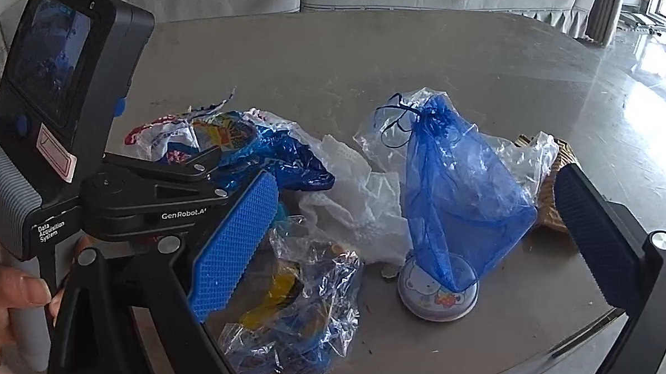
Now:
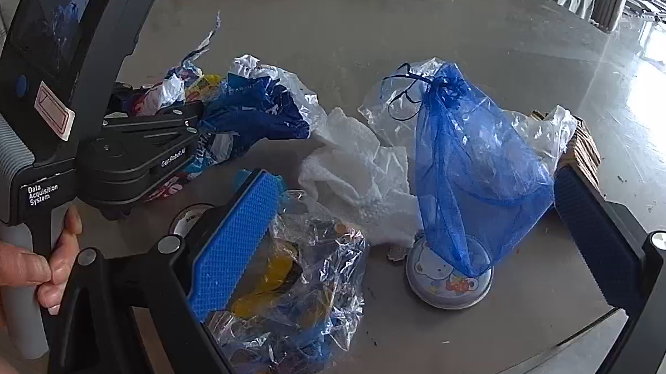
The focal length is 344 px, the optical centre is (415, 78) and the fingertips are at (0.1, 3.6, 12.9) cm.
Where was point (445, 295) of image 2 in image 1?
[433, 308]
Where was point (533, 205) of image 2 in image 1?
[515, 225]
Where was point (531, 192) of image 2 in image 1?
[514, 214]
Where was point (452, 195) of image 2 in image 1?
[437, 218]
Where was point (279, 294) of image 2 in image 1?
[283, 308]
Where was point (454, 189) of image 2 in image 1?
[440, 213]
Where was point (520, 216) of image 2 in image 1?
[505, 236]
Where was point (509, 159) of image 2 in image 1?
[493, 183]
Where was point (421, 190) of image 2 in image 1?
[410, 213]
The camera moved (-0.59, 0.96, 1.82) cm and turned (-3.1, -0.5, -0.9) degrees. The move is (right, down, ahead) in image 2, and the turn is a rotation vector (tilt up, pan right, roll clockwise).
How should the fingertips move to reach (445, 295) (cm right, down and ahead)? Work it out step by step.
In image 1: (433, 308)
Lens distortion: too large to triangulate
Estimated depth ≈ 16.8 cm
Right of the camera ≈ 1.7 cm
Down from the camera ≈ 12.5 cm
Offset = (right, down, depth) - fingertips = (1.7, 12.5, 16.8) - (0.1, 3.6, 12.9) = (1.6, 8.9, 3.9) cm
Between the fingers? no
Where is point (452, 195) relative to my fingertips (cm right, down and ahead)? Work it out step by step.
In image 1: (437, 218)
Lens distortion: too large to triangulate
Estimated depth ≈ 17.4 cm
Right of the camera ≈ 2.0 cm
Down from the camera ≈ 6.2 cm
Offset = (right, down, depth) - fingertips = (2.0, 6.2, 17.4) - (0.1, 3.6, 12.9) = (1.9, 2.6, 4.5) cm
Between the fingers? no
